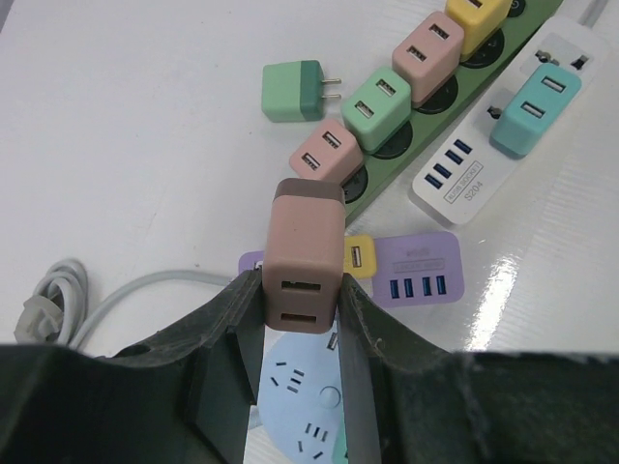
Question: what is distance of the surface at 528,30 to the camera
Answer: Close to 25.8 centimetres.

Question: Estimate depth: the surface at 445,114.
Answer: 26.6 centimetres.

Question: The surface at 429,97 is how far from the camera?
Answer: Depth: 25.9 centimetres.

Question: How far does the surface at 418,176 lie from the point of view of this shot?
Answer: That's 26.5 centimetres.

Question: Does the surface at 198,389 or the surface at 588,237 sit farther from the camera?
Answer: The surface at 588,237 lies farther out.

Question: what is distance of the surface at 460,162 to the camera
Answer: The surface at 460,162 sits about 25.9 centimetres away.

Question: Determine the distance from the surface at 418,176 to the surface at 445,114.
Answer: It's about 4.8 centimetres.

